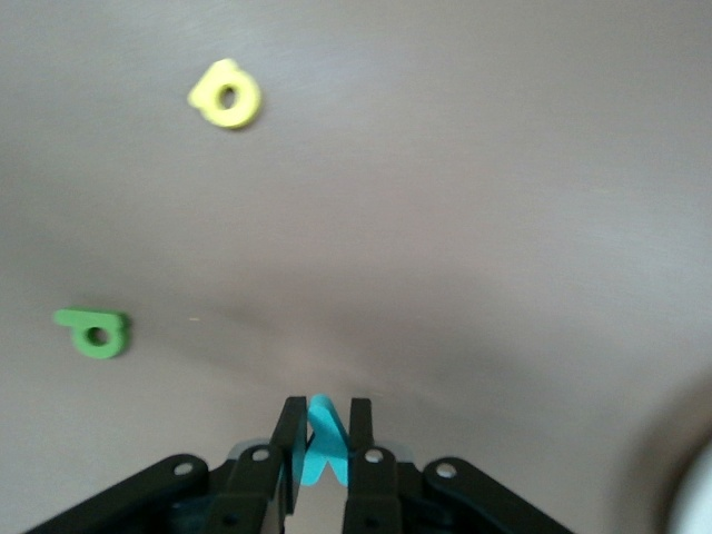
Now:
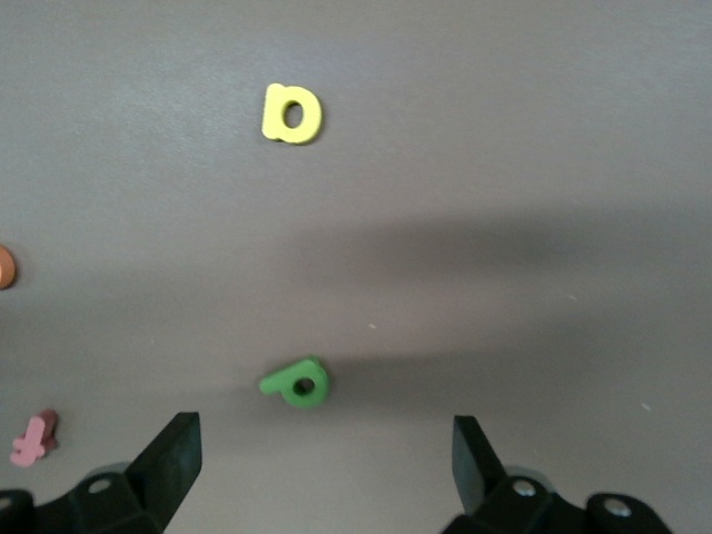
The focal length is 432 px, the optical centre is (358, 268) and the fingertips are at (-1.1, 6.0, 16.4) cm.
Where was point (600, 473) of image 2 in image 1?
out of view
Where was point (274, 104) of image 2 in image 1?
[213, 80]
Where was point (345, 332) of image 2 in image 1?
[166, 310]
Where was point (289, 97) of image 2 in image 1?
[232, 81]
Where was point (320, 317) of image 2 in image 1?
[151, 285]
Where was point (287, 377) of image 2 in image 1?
[86, 320]
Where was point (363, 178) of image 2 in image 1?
[258, 188]
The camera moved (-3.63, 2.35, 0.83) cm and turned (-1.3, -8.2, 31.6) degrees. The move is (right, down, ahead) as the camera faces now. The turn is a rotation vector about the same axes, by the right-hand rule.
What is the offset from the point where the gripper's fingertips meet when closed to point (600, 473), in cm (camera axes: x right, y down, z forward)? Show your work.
Same point in image 1: out of view, so can't triangulate
Depth by eye ≈ 23.3 cm
Right of the camera ≈ 13.2 cm
Down from the camera ≈ 11.2 cm
From the fingertips = (right, down, depth) − fingertips = (13.2, 11.2, 23.3) − (-1.1, 6.0, 16.4) = (14.3, 5.2, 6.9) cm
Between the fingers? no
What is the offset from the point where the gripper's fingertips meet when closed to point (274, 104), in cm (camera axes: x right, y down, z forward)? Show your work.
Same point in image 1: (213, 80)
Lens distortion: small
With the camera's turn undone = (213, 80) rotated by (1.3, 8.2, -31.6) degrees = (200, 162)
Shift in x = 200 − 274 = -74 px
Pixels from centre = 200 − 358 = -158 px
Depth = (focal length × move right − pixels from centre × move ahead) / shift = (432 × (-3.63) − (-158) × 0.83) / (-74) = (-1568.16 − (-131.14)) / (-74) = -1437.02 / (-74) = 19.4 cm
Right of the camera = (x − centre x) × depth / focal length = (274 − 358) × 19.4 / 432 = -3.8 cm
Down from the camera = (y − centre y) × depth / focal length = (104 − 268) × 19.4 / 432 = -7.4 cm
From the fingertips = (right, down, depth) − fingertips = (-3.8, -7.4, 19.4) − (-1.1, 6.0, 16.4) = (-2.7, -13.4, 3.0) cm
Between the fingers? no
